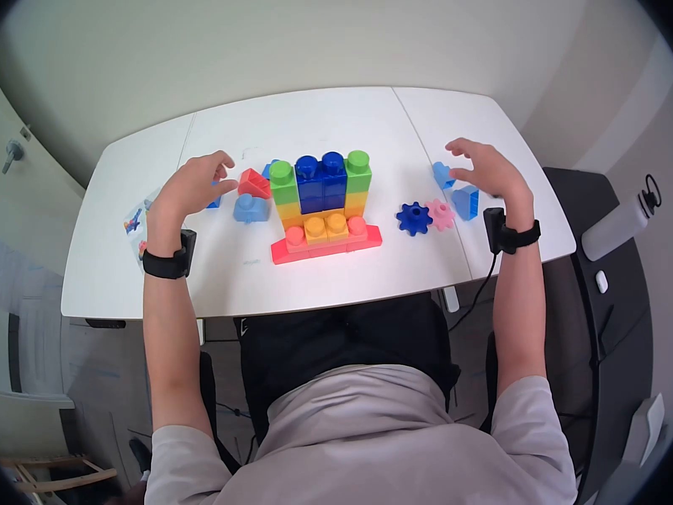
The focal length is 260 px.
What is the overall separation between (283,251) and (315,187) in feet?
0.478

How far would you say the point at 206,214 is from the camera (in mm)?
483

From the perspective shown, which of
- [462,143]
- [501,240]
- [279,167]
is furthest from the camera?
[462,143]

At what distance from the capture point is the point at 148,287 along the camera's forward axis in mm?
275

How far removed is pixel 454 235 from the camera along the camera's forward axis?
1.550 ft

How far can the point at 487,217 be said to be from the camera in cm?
35.3

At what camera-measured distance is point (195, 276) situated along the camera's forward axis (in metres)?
0.430

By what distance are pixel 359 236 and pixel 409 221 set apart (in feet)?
0.386

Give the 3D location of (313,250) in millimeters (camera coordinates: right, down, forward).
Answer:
(-38, -4, 426)

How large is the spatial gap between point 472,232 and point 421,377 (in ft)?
0.989

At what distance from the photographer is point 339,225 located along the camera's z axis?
0.378 meters

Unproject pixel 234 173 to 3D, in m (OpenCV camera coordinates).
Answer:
(-0.225, -0.175, 0.522)

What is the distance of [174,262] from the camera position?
28.0cm

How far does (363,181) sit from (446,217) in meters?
0.238

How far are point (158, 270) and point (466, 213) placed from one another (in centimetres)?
55.1

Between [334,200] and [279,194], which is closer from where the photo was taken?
[279,194]

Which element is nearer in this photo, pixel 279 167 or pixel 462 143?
pixel 279 167

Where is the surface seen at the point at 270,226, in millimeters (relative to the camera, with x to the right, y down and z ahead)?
(-127, -50, 483)

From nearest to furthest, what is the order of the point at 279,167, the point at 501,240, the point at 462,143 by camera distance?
the point at 279,167, the point at 501,240, the point at 462,143

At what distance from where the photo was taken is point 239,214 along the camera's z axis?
449mm

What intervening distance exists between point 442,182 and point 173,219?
1.665 ft

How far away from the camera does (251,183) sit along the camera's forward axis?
442 millimetres

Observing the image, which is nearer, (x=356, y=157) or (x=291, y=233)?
(x=356, y=157)
